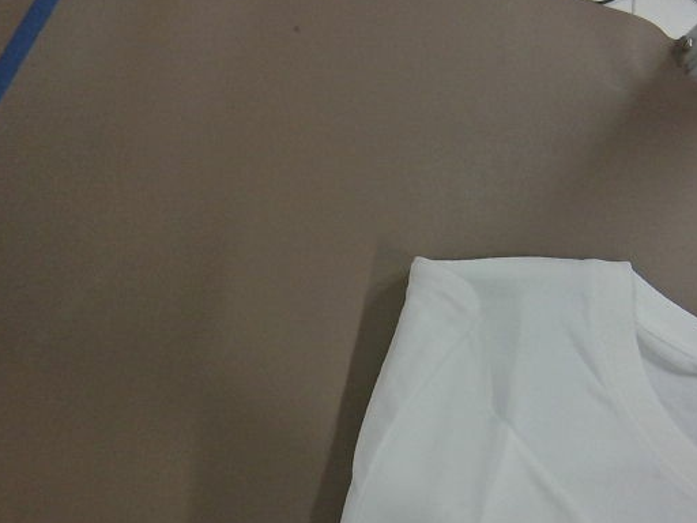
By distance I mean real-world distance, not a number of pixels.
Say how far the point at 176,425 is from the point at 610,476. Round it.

about 8 inches

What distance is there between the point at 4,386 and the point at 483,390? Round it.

about 8 inches

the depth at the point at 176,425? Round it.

about 10 inches

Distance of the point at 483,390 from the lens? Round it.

about 12 inches

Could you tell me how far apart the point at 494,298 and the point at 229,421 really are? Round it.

about 6 inches

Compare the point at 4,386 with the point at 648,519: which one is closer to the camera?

the point at 4,386

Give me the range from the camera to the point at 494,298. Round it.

about 13 inches

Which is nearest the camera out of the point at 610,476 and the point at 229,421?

the point at 229,421

